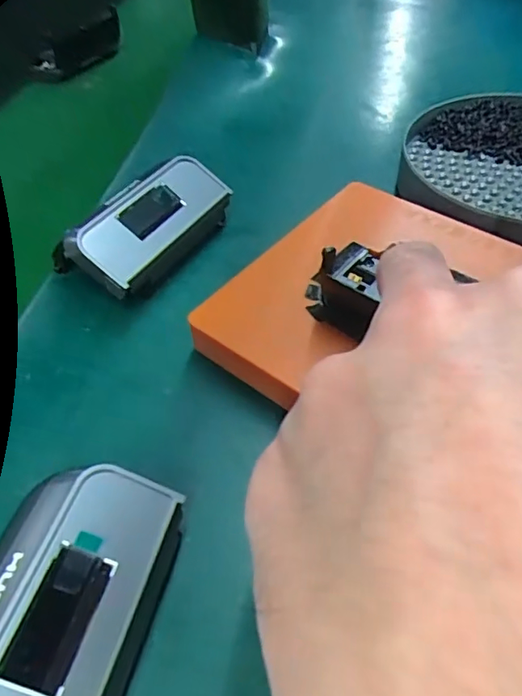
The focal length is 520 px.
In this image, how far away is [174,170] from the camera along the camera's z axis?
231 millimetres

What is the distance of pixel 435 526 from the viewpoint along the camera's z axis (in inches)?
2.64

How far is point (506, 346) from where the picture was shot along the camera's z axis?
0.266 feet

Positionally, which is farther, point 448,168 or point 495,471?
point 448,168

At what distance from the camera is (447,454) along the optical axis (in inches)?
2.86

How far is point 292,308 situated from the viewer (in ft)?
0.627

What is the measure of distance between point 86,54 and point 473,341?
1.461 feet

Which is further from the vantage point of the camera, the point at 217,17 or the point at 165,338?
the point at 217,17

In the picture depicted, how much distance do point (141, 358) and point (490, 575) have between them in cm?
16.1

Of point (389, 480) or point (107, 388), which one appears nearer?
point (389, 480)

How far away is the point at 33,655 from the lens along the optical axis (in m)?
0.116

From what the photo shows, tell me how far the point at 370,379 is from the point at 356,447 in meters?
0.013

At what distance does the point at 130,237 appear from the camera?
211 millimetres

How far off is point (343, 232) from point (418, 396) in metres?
0.146

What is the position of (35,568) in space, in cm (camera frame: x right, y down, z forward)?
(-5.4, 5.3, 12.5)

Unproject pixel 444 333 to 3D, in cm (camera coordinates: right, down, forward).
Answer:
(3.0, -0.2, 8.7)

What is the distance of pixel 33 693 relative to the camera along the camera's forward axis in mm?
112

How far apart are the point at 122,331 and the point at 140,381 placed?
0.088 ft

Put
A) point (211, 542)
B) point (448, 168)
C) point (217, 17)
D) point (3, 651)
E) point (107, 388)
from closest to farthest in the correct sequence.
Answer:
point (3, 651) → point (211, 542) → point (107, 388) → point (448, 168) → point (217, 17)

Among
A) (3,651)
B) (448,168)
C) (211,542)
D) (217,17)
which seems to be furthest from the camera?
(217,17)

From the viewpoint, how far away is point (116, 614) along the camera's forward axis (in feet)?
0.417

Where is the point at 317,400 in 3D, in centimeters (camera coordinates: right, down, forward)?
(1.0, 0.9, 9.3)

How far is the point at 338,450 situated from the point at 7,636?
0.089 metres
